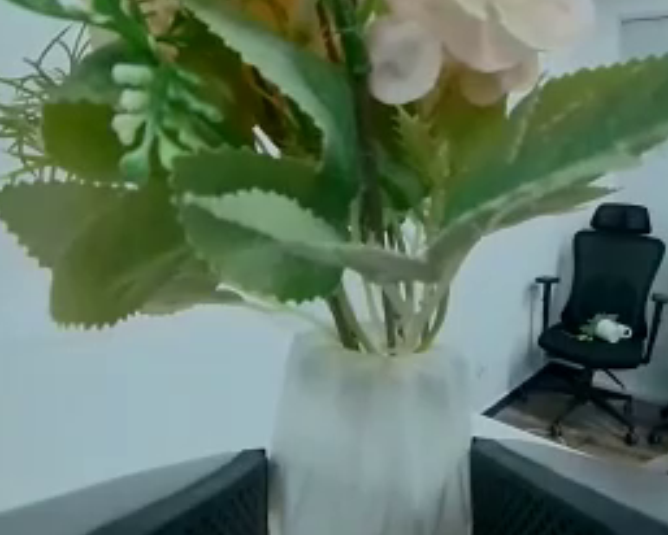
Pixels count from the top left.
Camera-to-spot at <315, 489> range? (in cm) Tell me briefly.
Roughly 10.2 cm.

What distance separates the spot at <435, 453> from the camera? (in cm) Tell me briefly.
Around 10.0 cm.

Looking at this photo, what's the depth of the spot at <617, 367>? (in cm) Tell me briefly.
Around 147.6 cm.

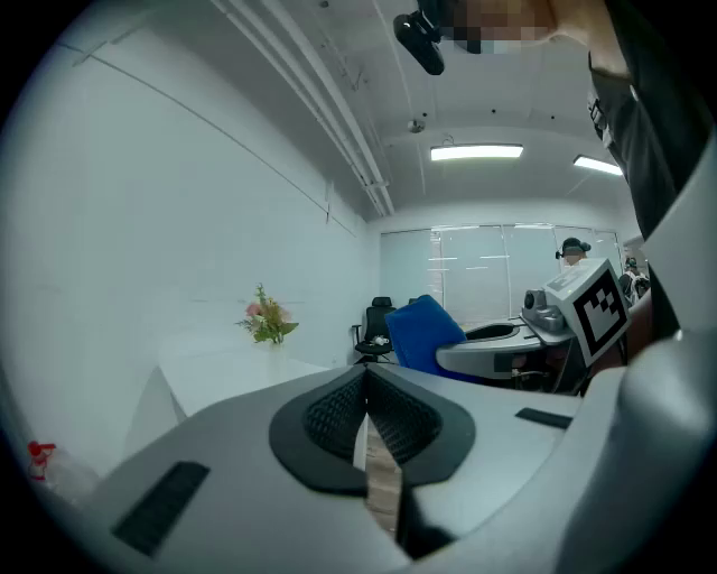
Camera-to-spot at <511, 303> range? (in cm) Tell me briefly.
Roughly 206.9 cm.

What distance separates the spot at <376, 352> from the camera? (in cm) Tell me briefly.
Around 212.5 cm.

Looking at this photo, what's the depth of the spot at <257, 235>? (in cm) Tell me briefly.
Around 113.8 cm.

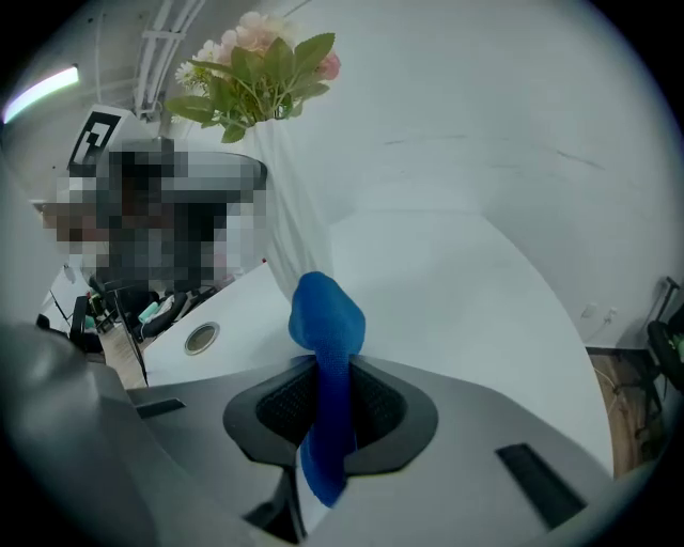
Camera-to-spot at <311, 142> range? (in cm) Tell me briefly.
Roughly 73.2 cm.

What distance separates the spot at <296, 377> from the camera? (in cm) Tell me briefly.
Around 7.2 cm.

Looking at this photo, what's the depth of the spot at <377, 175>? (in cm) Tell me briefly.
Around 66.7 cm.

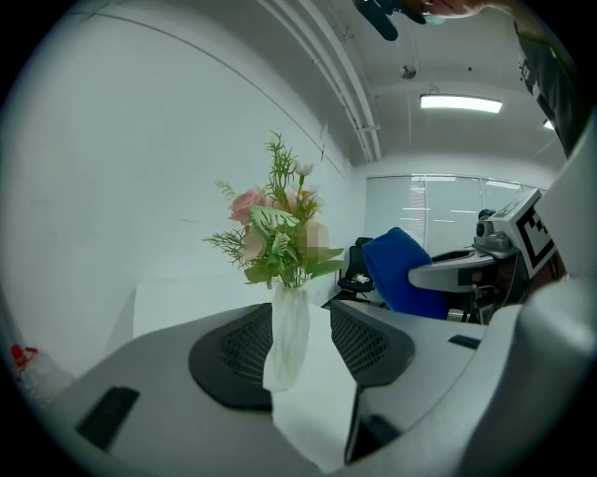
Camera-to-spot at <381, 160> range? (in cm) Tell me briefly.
Roughly 215.9 cm.

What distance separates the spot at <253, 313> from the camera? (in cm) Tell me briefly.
Around 7.7 cm.

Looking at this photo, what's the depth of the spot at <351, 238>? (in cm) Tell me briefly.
Around 226.8 cm.

